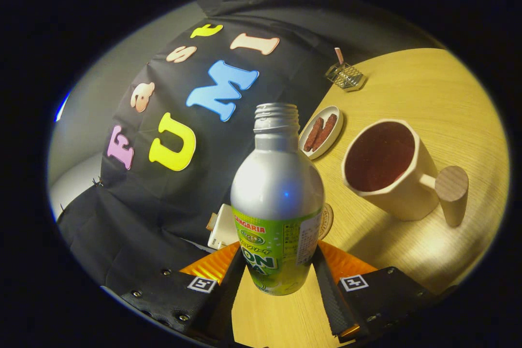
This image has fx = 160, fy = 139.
In the depth comparison of the small white oval dish at x=322, y=132 and the silver bottle at x=277, y=194, the closer one is the silver bottle.
Measured across, the silver bottle at x=277, y=194 comes to 5.6 cm.
The distance of the small white oval dish at x=322, y=132 from the silver bottle at x=277, y=194 is about 41.0 cm.
